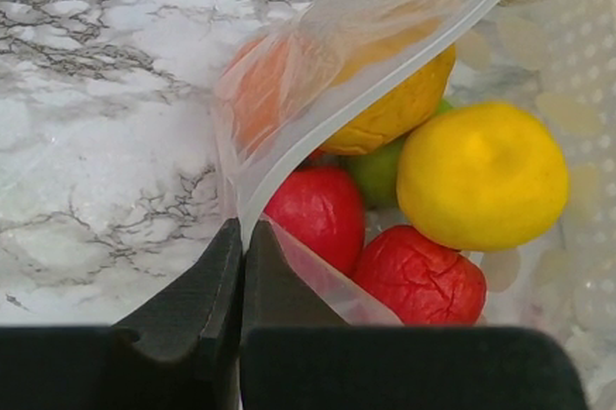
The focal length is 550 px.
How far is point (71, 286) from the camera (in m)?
0.313
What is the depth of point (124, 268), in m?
0.321
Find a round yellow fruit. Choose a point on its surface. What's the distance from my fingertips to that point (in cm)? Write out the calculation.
Where the fingertips would meet: at (248, 232), depth ≈ 14.9 cm
Round yellow fruit: at (484, 176), depth ≈ 24.3 cm
Ahead = object depth - fingertip depth = 24.3 - 14.9 = 9.4 cm
Right of the fingertips ≈ 9.9 cm
Down from the fingertips ≈ -1.2 cm
Distance = √(ahead² + right² + down²) = √(9.4² + 9.9² + (-1.2)²) = 13.7 cm
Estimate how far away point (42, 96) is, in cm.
32.6
